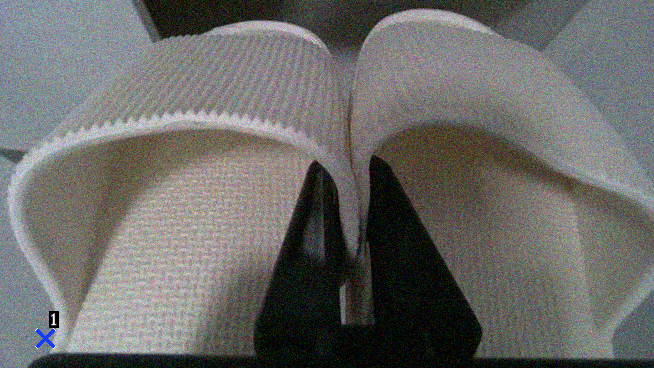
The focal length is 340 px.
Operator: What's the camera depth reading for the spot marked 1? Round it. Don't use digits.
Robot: Thirty-five centimetres
